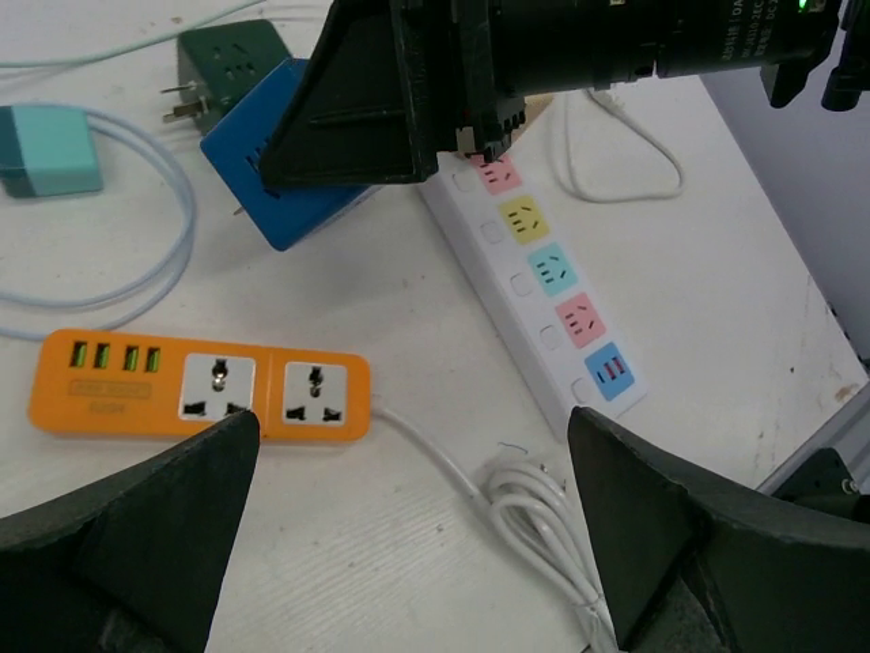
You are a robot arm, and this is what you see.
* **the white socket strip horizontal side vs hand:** right
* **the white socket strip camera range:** 369 millimetres
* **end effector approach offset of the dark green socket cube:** 228 millimetres
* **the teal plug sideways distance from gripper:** left 197 millimetres
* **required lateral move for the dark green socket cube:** left
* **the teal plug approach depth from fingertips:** 175 millimetres
